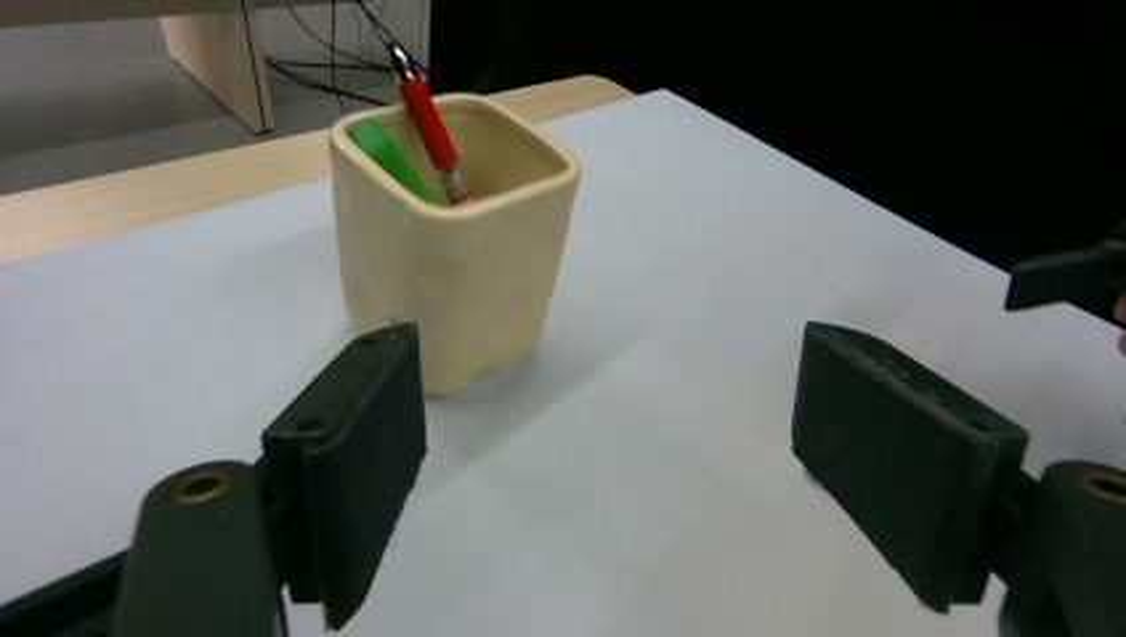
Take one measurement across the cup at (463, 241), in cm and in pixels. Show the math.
Physical size ≈ 10.0 cm
Edge pixels: (340, 252), (567, 233)
Size in pixels = √((567 - 340)² + (252 - 233)²) = 228 px
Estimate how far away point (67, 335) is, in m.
0.268
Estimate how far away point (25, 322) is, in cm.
26.9
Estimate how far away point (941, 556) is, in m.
0.072
